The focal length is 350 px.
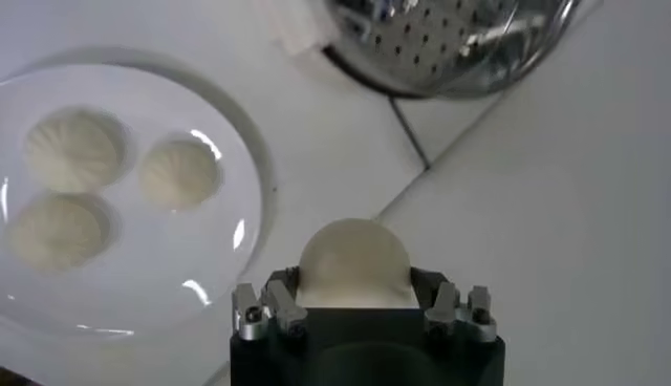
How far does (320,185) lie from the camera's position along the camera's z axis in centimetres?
50.7

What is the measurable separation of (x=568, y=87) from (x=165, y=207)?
2.241 ft

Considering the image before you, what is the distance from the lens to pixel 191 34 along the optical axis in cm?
39.2

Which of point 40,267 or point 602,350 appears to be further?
point 602,350

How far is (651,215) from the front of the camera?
2.627 feet

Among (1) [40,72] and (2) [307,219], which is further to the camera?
(2) [307,219]

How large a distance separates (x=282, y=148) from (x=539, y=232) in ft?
1.77

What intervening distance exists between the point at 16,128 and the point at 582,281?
1.01 metres

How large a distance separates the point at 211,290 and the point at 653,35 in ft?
2.91

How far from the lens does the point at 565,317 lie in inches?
31.18

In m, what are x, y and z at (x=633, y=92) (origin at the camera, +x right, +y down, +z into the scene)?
(0.573, -0.203, 0.671)

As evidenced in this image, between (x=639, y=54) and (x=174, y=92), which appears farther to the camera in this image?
(x=639, y=54)

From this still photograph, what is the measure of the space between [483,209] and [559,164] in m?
0.18

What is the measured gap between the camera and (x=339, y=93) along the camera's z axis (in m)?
0.48

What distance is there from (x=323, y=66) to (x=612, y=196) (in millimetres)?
691

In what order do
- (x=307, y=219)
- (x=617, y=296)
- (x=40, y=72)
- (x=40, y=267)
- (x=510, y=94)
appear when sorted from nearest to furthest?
1. (x=40, y=72)
2. (x=40, y=267)
3. (x=307, y=219)
4. (x=510, y=94)
5. (x=617, y=296)

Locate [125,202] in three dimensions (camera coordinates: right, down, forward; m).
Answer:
(-0.249, 0.007, 0.402)

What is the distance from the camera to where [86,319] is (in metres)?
0.41

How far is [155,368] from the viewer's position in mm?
466

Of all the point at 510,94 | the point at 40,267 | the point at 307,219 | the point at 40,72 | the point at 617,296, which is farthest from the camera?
the point at 617,296

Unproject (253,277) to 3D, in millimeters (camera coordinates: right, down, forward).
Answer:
(-124, 115, 498)

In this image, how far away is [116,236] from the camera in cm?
40.6

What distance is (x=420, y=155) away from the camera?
22.39 inches
